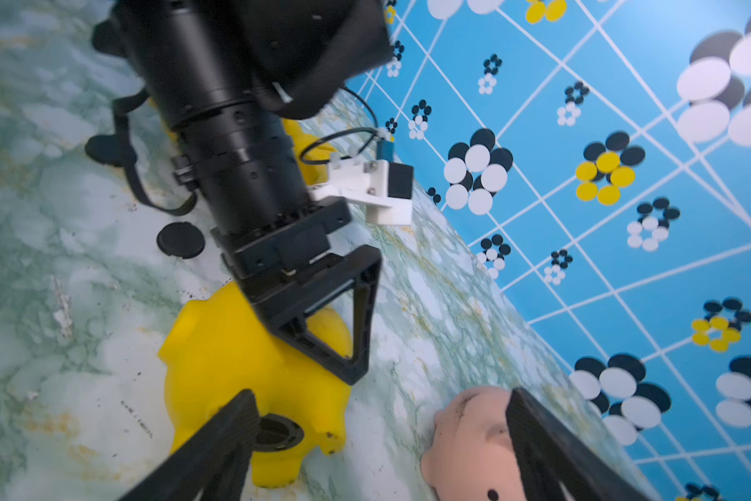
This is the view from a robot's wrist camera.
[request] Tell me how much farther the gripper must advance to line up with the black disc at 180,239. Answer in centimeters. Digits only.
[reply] 16.6
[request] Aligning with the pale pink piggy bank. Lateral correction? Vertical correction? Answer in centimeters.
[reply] right: 7.1, down: 15.1
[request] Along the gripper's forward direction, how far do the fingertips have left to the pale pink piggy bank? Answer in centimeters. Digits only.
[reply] 6.0
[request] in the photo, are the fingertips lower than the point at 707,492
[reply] no
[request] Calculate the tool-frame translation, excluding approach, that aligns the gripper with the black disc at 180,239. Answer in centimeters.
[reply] left: 18.0, down: 2.1
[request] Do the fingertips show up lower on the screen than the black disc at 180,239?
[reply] yes
